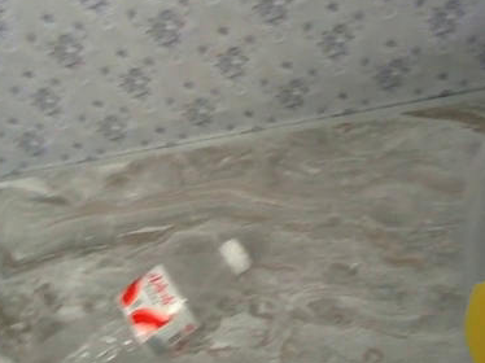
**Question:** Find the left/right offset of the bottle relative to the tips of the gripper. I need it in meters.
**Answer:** Roughly 0.033 m to the left.

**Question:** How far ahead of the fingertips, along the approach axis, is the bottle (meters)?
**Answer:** Something like 0.261 m.

